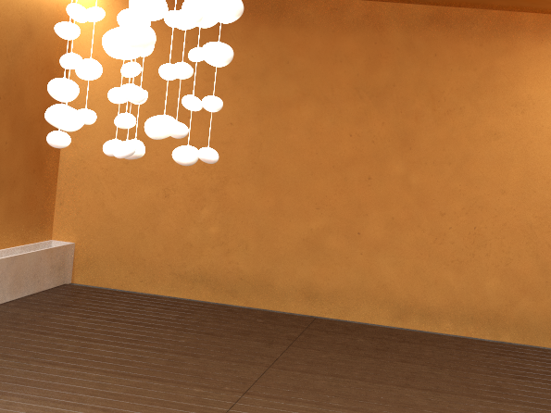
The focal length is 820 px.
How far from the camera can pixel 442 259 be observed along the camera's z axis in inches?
296

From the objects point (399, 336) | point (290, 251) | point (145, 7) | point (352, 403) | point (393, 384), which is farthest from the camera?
point (290, 251)

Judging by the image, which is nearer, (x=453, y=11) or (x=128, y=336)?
(x=128, y=336)

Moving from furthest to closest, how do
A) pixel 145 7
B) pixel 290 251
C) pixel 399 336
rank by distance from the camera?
pixel 290 251 → pixel 399 336 → pixel 145 7

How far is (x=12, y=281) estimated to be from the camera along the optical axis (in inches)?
287

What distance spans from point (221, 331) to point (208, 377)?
132 cm

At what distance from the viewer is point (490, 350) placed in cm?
699

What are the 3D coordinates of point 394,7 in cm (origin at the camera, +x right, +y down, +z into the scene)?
(111, -184, 749)

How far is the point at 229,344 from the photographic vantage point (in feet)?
21.1

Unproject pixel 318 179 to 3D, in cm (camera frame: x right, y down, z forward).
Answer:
(40, -26, 774)

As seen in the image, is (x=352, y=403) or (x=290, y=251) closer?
(x=352, y=403)

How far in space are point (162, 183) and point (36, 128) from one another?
1269mm

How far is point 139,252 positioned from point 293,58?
241 centimetres

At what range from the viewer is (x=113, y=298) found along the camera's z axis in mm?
7749

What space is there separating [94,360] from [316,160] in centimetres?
297

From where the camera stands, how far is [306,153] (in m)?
7.76

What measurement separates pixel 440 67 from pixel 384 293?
2159 mm

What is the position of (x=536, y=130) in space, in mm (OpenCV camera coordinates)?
(2361, -687, 7259)

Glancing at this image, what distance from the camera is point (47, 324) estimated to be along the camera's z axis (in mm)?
6573

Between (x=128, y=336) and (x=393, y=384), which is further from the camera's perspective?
(x=128, y=336)

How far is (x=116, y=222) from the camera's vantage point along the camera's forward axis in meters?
8.23

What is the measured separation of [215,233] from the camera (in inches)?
315

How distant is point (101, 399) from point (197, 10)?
2819 millimetres
